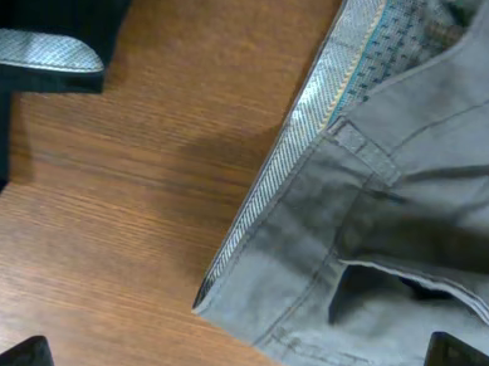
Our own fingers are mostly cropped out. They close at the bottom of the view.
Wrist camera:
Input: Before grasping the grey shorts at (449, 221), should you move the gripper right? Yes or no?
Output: Yes.
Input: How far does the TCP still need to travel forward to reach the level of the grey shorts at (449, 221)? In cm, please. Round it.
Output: 12
